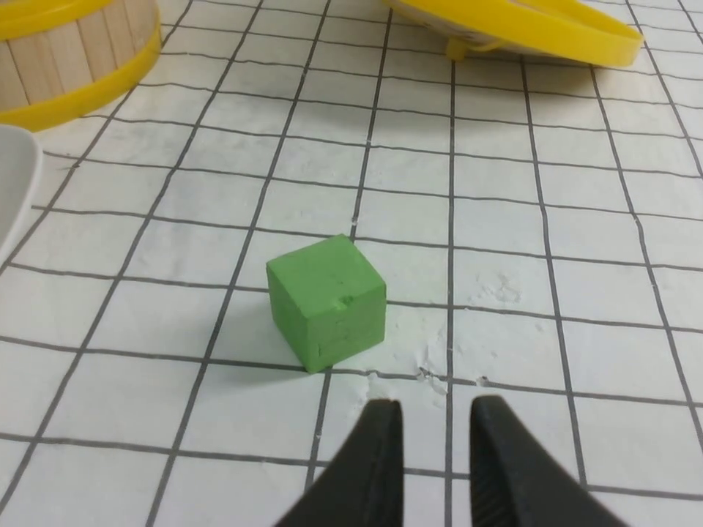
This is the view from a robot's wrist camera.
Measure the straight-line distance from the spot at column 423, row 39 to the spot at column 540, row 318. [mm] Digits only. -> 266
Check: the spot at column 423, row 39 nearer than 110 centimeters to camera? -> Yes
